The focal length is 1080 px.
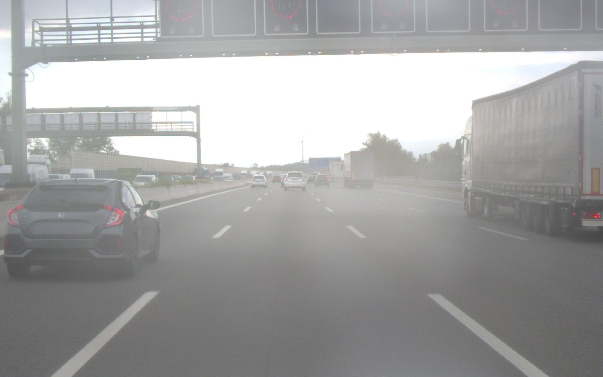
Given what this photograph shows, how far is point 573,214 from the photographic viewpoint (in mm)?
22615

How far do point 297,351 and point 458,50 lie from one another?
96.4 feet

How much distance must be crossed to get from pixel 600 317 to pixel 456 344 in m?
2.65

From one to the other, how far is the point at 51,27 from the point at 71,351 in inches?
1169

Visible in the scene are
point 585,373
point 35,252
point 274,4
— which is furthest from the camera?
point 274,4

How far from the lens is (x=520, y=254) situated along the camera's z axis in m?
20.9

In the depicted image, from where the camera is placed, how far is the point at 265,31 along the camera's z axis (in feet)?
118

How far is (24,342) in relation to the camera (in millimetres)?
9745

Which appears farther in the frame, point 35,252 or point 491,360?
point 35,252

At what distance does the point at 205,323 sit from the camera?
432 inches

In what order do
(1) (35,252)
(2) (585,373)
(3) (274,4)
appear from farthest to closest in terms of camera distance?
1. (3) (274,4)
2. (1) (35,252)
3. (2) (585,373)

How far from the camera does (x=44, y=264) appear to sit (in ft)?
42.4

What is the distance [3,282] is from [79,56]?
23744 millimetres

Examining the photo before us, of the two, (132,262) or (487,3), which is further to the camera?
(487,3)

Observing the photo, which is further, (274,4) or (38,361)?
(274,4)

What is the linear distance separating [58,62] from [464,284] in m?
24.4

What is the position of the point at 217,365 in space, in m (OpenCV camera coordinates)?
(-0.66, 1.44, 8.62)

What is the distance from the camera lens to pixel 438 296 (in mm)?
13675

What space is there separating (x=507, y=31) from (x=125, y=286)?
24.7 metres

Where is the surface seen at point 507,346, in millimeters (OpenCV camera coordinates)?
(1866, 1442, 9677)

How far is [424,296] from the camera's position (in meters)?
13.6

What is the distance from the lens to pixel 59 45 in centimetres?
3745

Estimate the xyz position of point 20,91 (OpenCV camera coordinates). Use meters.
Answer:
(-9.36, -3.11, 36.15)
